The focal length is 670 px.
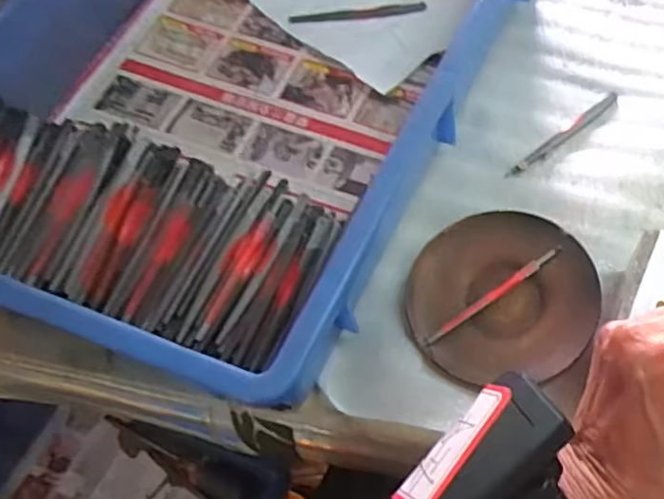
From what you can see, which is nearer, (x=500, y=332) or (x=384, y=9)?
(x=500, y=332)

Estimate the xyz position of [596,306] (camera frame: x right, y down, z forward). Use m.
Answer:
(0.158, 0.034, 0.374)

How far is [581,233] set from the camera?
1.319 ft

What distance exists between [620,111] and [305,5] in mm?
252

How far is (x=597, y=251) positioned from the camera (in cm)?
39.4

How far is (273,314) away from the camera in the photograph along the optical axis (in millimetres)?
398

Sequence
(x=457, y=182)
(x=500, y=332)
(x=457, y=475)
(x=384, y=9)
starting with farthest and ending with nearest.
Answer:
(x=384, y=9) → (x=457, y=182) → (x=500, y=332) → (x=457, y=475)

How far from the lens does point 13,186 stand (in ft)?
1.517

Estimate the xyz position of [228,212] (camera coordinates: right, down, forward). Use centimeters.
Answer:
(-5.4, -2.0, 42.5)

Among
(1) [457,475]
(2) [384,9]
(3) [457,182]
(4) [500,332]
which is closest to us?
(1) [457,475]

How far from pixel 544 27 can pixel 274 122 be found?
212 millimetres

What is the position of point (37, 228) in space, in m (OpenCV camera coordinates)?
(-0.159, -0.010, 0.442)

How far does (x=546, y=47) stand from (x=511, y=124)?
75mm

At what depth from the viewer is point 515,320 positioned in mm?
389

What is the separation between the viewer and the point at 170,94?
52.5cm

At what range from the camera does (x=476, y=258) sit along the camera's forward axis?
1.336ft

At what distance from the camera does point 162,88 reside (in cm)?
52.6

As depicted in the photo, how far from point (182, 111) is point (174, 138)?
0.87 inches

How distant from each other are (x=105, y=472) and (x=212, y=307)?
1.185ft

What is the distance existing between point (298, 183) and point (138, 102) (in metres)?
0.134

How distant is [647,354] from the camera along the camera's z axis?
0.732 feet

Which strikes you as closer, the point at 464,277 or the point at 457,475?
the point at 457,475
